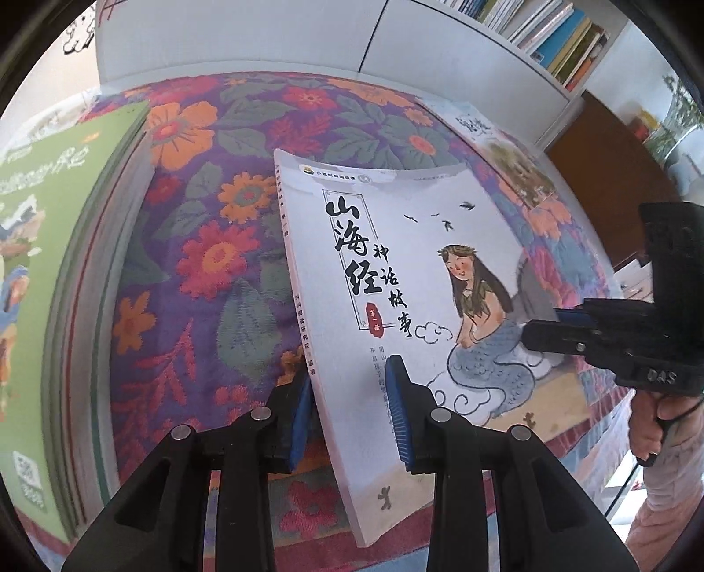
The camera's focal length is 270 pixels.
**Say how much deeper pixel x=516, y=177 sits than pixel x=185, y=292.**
0.173 m

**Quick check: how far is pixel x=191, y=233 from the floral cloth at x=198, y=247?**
0.011 m

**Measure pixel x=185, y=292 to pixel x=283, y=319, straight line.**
0.054 m

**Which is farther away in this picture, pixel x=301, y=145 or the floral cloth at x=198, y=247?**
pixel x=301, y=145

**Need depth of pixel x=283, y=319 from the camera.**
0.131 m

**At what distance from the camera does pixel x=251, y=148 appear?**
0.179 m

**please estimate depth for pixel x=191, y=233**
0.134 m

